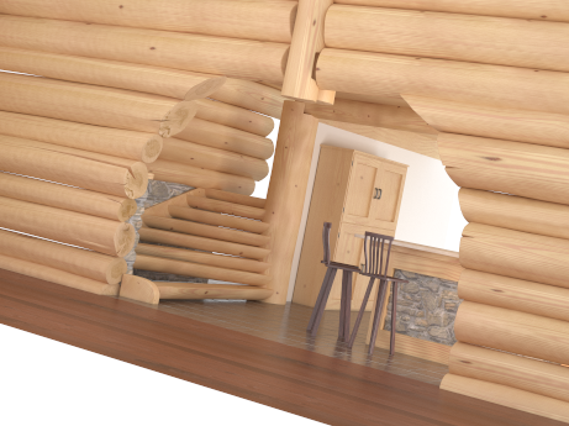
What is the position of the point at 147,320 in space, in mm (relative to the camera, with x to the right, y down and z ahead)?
(-1424, 1118, 11475)

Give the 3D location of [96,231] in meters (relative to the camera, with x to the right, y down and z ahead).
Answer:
(-2.21, 0.22, 13.04)

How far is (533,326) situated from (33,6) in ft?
25.3

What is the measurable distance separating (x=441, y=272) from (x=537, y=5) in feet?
11.2

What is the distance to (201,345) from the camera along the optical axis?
10.4m

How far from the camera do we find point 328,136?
1659cm

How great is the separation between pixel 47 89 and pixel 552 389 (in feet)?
24.2

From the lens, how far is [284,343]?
38.1 ft

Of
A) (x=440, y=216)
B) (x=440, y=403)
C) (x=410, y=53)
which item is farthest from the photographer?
(x=440, y=216)

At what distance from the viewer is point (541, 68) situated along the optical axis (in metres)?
10.5

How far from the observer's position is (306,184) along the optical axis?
52.2ft

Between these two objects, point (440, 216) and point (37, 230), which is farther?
point (440, 216)

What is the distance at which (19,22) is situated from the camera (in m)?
14.1

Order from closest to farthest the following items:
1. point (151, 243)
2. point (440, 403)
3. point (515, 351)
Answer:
1. point (440, 403)
2. point (515, 351)
3. point (151, 243)

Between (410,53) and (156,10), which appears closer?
(410,53)

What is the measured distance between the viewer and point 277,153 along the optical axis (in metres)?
15.8

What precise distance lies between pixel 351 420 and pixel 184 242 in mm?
7425

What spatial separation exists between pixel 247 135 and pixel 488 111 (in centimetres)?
682

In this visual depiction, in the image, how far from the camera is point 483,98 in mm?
10632

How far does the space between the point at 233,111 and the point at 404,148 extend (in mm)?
3580

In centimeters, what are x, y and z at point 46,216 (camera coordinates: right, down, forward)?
(-291, 4, 1353)

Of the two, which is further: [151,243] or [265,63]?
[151,243]

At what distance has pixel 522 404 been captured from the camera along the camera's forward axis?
1002 cm
